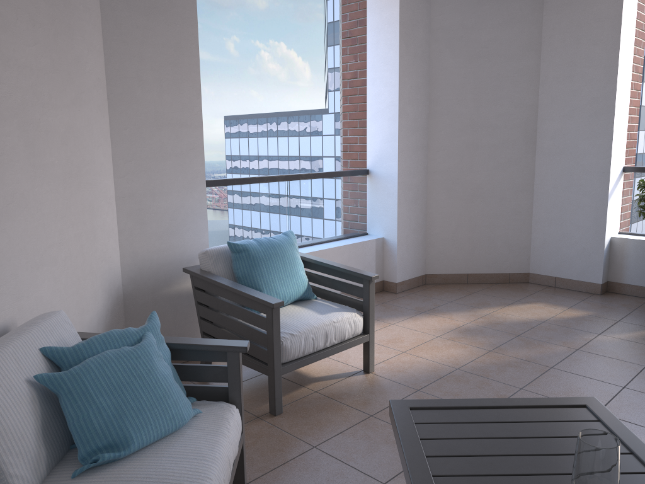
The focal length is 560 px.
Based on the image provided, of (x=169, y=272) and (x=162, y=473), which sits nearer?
(x=162, y=473)

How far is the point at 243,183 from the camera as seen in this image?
4074mm

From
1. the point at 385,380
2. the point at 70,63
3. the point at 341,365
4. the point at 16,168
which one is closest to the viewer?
the point at 16,168

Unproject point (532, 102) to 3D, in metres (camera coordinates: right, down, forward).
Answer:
(1.89, -1.26, 5.04)

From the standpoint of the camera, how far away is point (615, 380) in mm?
3162

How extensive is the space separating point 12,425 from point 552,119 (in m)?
4.77

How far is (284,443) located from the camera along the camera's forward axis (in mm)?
2544

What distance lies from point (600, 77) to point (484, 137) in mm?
1035

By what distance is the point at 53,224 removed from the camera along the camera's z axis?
2.35 m

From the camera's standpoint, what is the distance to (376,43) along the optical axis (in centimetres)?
480

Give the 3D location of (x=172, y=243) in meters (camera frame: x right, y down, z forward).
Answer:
(-0.90, 0.01, 3.35)

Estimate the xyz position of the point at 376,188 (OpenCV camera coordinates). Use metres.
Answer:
(0.48, -0.48, 5.02)

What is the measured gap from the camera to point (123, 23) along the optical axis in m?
2.99

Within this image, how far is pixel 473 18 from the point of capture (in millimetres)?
4911

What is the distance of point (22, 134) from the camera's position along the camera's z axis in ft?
6.96

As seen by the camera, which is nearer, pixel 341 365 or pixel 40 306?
pixel 40 306

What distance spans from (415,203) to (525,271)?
1281mm

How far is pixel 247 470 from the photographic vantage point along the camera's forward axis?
234 cm

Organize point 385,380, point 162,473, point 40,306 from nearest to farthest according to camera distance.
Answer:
point 162,473 < point 40,306 < point 385,380

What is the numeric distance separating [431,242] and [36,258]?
3.73 metres

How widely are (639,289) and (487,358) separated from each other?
215cm

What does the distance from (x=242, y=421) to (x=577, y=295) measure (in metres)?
3.73
